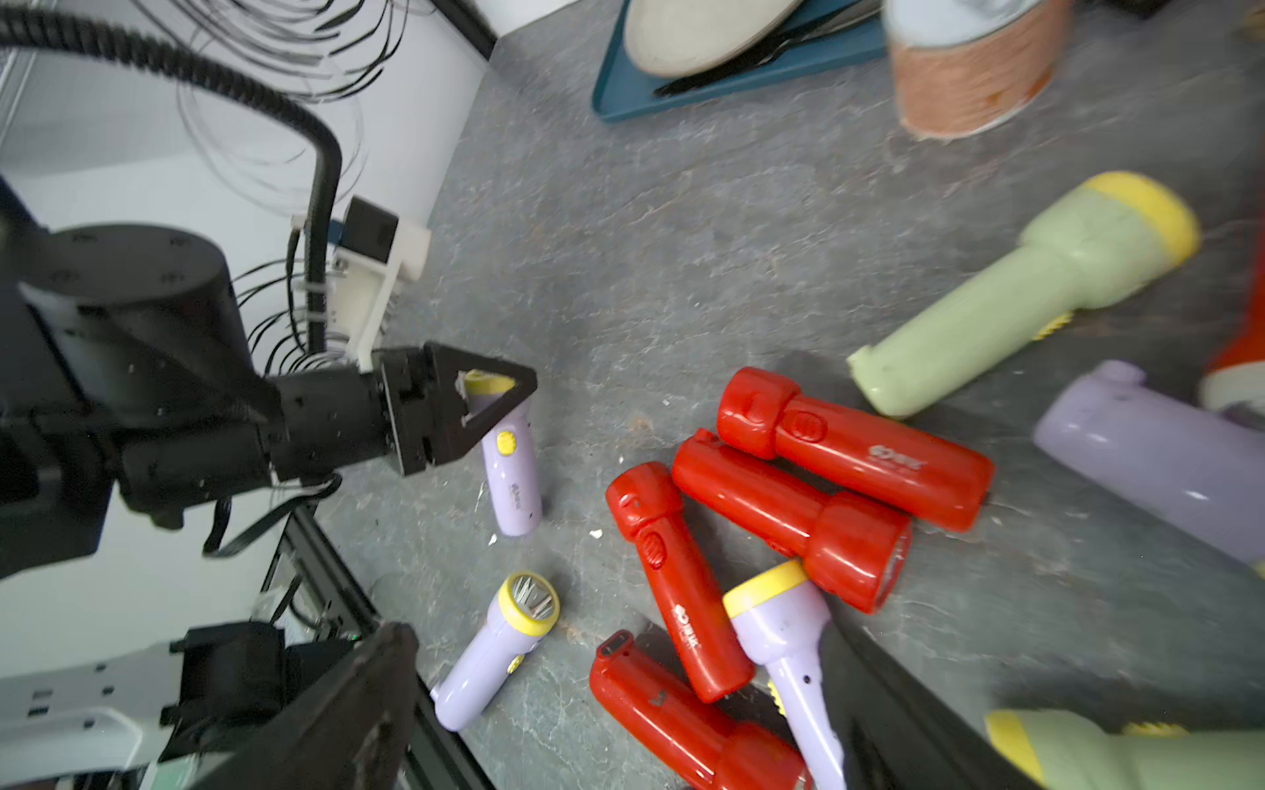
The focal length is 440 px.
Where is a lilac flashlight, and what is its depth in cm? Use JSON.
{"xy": [524, 604], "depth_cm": 30.9}
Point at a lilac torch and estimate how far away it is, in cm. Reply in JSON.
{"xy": [507, 442], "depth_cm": 31.7}
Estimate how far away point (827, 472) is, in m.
0.218
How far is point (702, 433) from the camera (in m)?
0.270
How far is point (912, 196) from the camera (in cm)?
25.7
